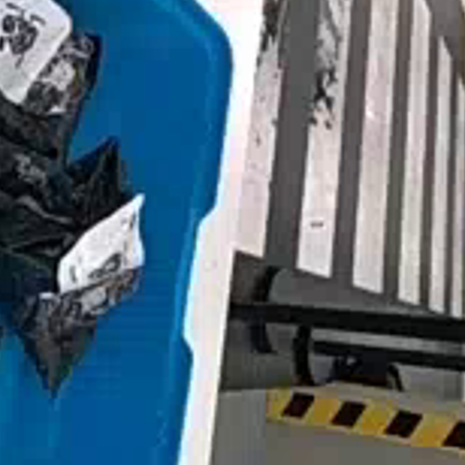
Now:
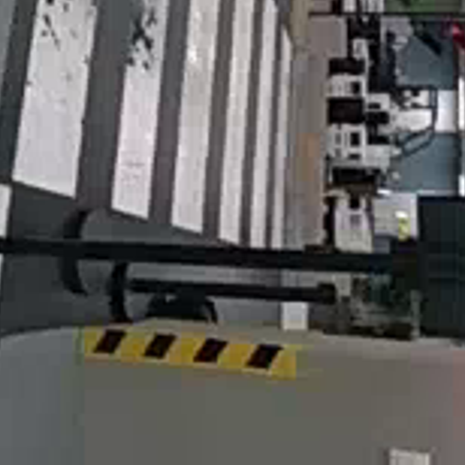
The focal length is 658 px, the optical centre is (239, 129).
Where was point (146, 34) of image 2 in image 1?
[327, 94]
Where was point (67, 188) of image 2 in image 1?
[257, 249]
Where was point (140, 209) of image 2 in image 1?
[323, 269]
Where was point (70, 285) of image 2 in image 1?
[259, 345]
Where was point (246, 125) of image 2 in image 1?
[423, 180]
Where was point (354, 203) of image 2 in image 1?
out of view
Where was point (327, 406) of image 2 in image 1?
out of view
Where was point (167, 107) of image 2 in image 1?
[347, 164]
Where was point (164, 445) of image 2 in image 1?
out of view
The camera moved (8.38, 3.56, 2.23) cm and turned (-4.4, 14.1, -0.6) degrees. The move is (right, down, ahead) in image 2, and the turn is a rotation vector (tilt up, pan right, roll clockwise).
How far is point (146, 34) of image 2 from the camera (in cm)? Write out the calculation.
Same point in image 1: (327, 94)
Lens distortion: small
With the camera's turn undone = (327, 94) rotated by (4.4, -14.1, 0.6) degrees = (165, 43)
Disparity in x = 165 − 146 = 19 px
Pixels from centre = 165 − 239 = -74 px
Depth = (focal length × move right − pixels from centre × move ahead) ÷ disparity = (658 × 8.38 − (-74) × 2.23) ÷ 19 = (5514.04 − (-165.02)) ÷ 19 = 5679.06 ÷ 19 = 298.9 cm
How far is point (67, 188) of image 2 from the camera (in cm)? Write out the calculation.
Same point in image 1: (257, 249)
Lens distortion: small
With the camera's turn undone = (257, 249) rotated by (4.4, -14.1, 0.6) degrees = (92, 199)
Disparity in x = 92 − 67 = 25 px
Pixels from centre = 92 − 239 = -147 px
Depth = (focal length × move right − pixels from centre × move ahead) ÷ disparity = (658 × 8.38 − (-147) × 2.23) ÷ 25 = (5514.04 − (-327.81)) ÷ 25 = 5841.85 ÷ 25 = 233.7 cm
